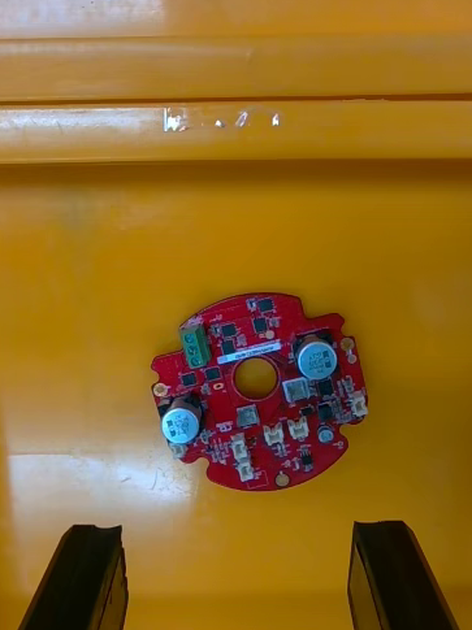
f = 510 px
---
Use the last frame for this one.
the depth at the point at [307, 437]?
Roughly 22.9 cm from the viewpoint.
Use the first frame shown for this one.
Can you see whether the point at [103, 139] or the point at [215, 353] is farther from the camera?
It would be the point at [215, 353].
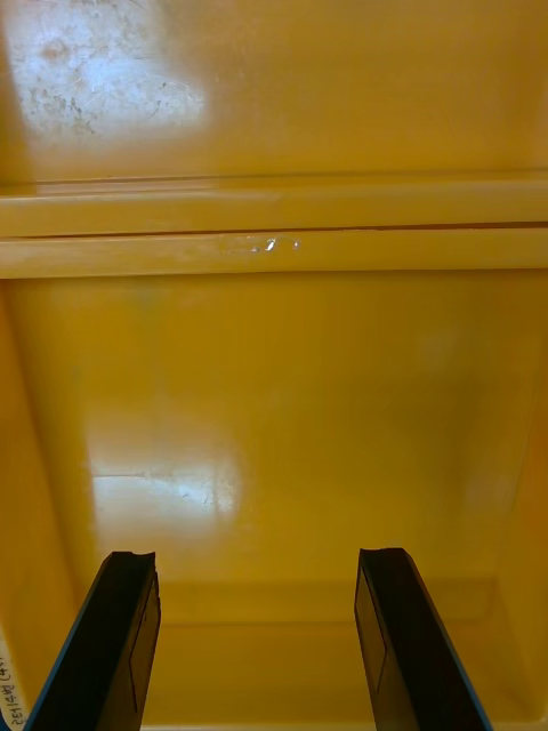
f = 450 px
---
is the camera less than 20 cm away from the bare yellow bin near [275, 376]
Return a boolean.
false
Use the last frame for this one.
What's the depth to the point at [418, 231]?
Around 16.7 cm.
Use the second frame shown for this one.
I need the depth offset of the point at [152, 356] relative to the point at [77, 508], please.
Looks like -3.9 cm.
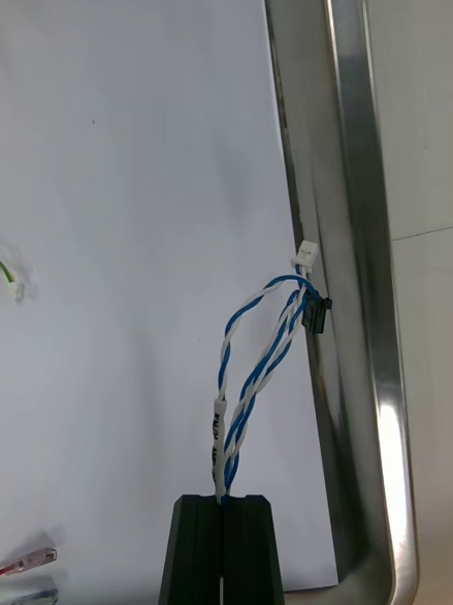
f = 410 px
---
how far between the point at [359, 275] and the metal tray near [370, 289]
Best guess: 0.6 cm.
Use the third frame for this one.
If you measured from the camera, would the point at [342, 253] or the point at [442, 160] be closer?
The point at [342, 253] sits closer.
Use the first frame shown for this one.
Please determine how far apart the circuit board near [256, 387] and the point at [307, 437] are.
My estimate is 3.2 cm.
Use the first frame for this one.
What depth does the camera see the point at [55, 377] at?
23.3 cm from the camera.
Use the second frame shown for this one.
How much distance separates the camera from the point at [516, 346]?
Close to 24.9 cm.
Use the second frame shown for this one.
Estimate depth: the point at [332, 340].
Looks like 25.0 cm.
